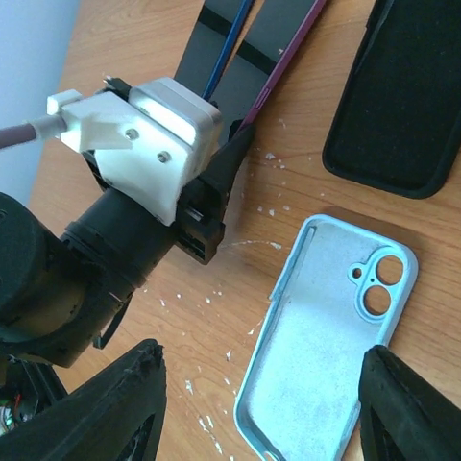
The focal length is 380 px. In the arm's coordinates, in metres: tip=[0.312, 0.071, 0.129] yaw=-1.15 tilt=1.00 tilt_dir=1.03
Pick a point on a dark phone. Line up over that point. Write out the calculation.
Dark phone: pixel (427, 52)
Where the gripper would land: (434, 345)
Gap right in the image ~ 0.019 m
Gap up in the image ~ 0.153 m
Image right, in the arm's axes = (cos(yaw), sin(yaw)) = (cos(-1.15), sin(-1.15)) = (0.408, -0.913)
Image up, in the arm's axes = (-sin(yaw), cos(yaw)) = (0.913, 0.408)
Move = gap right * image right + gap up * image up = 0.019 * (0.408, -0.913) + 0.153 * (0.913, 0.408) = (0.147, 0.045) m
New position = tip + move = (0.312, 0.071) + (0.147, 0.045) = (0.459, 0.116) m
Length of the move = sqrt(0.147**2 + 0.045**2) = 0.154 m
Already lined up (within 0.02 m)? 0.154 >= 0.02, so no
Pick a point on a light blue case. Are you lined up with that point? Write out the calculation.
Light blue case: pixel (297, 405)
Where the gripper would land: (434, 345)
Gap right in the image ~ -0.085 m
Gap up in the image ~ -0.035 m
Image right, in the arm's axes = (cos(yaw), sin(yaw)) = (cos(-1.15), sin(-1.15)) = (0.408, -0.913)
Image up, in the arm's axes = (-sin(yaw), cos(yaw)) = (0.913, 0.408)
Move = gap right * image right + gap up * image up = -0.085 * (0.408, -0.913) + (-0.035) * (0.913, 0.408) = (-0.067, 0.063) m
New position = tip + move = (0.312, 0.071) + (-0.067, 0.063) = (0.245, 0.134) m
Length of the move = sqrt((-0.067)**2 + 0.063**2) = 0.092 m
Lined up (within 0.02 m)? 0.092 >= 0.02, so no
